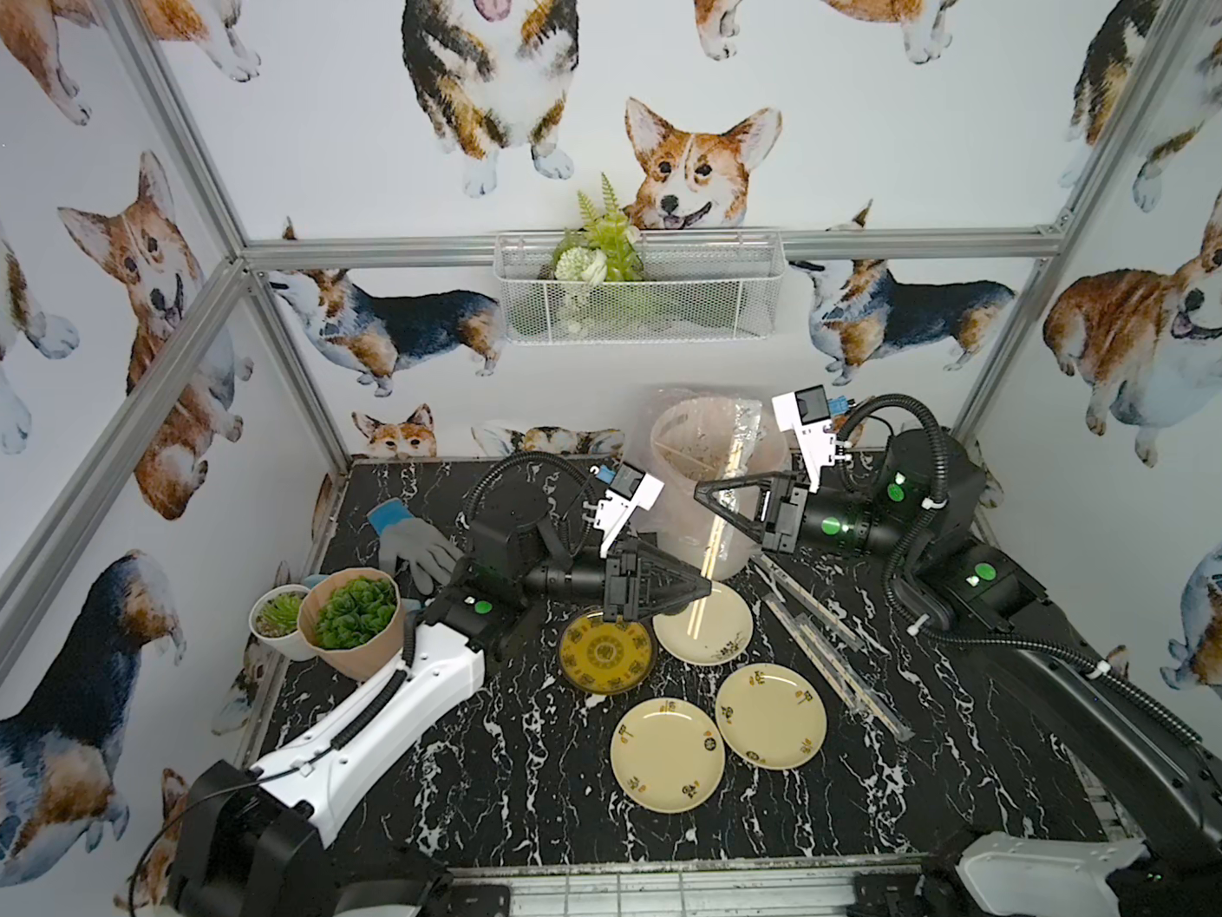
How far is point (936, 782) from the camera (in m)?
0.855
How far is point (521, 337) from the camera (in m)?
0.925
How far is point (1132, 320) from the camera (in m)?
0.864
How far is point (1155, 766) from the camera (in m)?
0.422
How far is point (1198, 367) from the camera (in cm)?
77.4
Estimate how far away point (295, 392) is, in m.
1.104
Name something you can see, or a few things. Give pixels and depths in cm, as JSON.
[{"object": "grey blue work glove", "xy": [429, 557], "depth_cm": 106.4}, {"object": "white pot green plant", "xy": [274, 611], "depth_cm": 90.1}, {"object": "artificial fern with flower", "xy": [600, 274], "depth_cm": 83.1}]
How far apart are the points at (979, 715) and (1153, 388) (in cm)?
48.9
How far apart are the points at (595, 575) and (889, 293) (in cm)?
74.9
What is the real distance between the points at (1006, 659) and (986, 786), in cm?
49.2
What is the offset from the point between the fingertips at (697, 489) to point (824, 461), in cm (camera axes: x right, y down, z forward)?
10.9, -2.4, -3.7
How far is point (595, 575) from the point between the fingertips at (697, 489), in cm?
12.7
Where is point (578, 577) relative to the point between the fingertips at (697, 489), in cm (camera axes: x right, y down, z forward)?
-11.4, 8.3, -0.4
